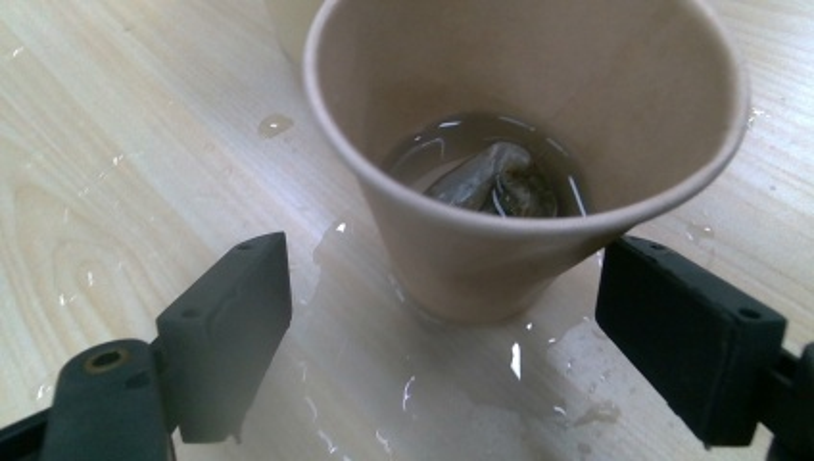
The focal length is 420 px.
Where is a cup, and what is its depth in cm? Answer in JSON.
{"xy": [617, 72], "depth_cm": 9.4}
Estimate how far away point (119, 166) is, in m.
0.167
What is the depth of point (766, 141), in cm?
16.0
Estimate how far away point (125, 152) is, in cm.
17.1
